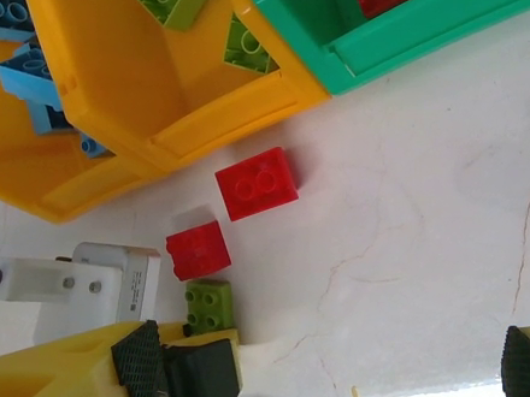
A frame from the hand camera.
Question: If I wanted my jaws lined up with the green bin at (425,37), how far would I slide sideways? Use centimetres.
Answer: Right by 4.2 centimetres

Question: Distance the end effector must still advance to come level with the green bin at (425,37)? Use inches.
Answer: Around 5.9 inches

